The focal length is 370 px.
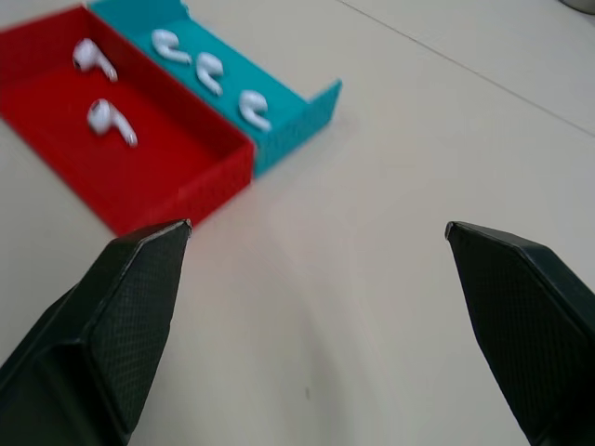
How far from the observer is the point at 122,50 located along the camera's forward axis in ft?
0.891

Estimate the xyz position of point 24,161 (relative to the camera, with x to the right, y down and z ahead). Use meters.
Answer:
(-0.177, -0.041, 0.239)

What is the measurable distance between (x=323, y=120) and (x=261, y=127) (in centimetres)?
5.3

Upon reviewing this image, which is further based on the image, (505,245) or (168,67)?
(168,67)

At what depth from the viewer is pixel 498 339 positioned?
2.93 inches

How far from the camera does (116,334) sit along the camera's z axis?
6.1cm

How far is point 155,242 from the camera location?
78mm

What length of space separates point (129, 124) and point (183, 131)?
0.039 m

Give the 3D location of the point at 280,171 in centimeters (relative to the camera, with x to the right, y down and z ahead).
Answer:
(-0.9, -3.7, 26.3)

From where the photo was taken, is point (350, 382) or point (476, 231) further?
point (350, 382)

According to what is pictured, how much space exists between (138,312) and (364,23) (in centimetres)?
42.7

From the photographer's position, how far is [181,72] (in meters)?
0.295

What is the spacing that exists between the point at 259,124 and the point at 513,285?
0.223 metres

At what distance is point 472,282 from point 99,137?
9.98 inches

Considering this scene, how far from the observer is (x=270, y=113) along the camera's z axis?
28.6cm

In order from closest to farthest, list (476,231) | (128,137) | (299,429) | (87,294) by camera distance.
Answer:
(87,294) → (476,231) → (299,429) → (128,137)

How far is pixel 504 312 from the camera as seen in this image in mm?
73

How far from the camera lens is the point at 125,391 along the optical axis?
2.52 inches

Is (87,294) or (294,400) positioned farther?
(294,400)

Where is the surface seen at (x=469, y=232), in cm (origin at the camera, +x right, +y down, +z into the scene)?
(4.5, 0.2, 9.2)

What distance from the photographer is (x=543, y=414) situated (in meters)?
0.063

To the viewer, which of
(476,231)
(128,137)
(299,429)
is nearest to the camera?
(476,231)
